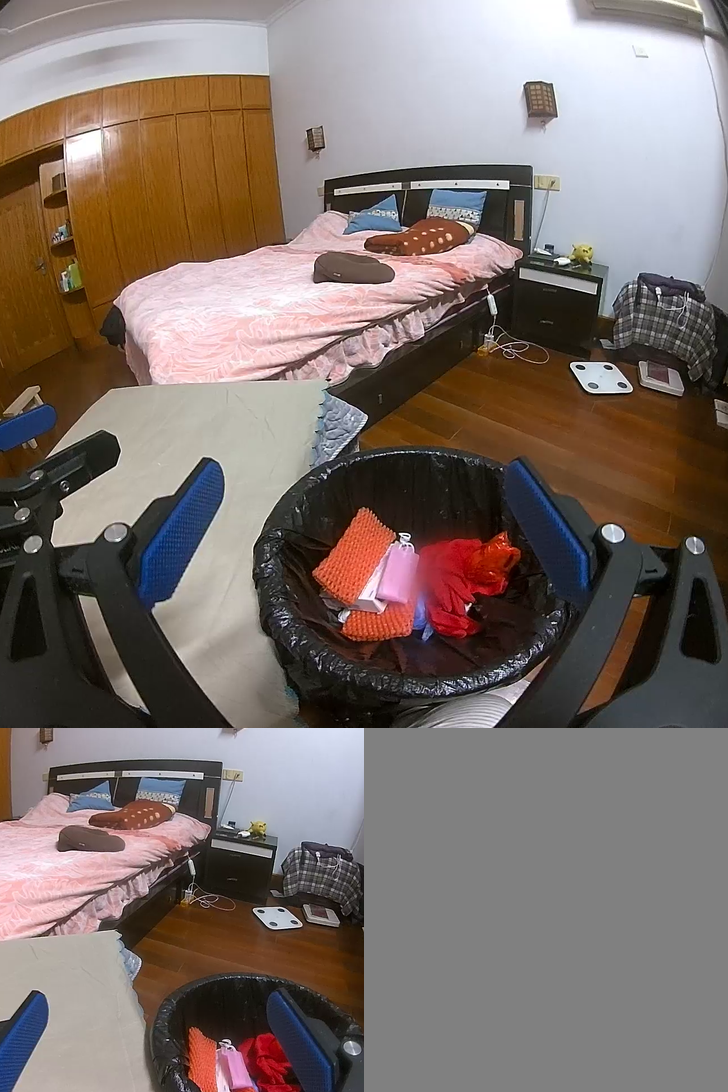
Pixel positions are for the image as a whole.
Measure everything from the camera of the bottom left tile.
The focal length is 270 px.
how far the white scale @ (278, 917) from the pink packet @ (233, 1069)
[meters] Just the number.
1.567
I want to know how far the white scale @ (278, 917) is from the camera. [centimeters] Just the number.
175.8
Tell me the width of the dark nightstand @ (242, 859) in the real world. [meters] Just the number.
0.505
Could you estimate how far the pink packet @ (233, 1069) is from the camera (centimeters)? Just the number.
37.9
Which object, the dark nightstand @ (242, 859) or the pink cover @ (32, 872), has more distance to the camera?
dark nightstand
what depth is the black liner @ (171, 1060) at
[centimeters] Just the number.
29.3
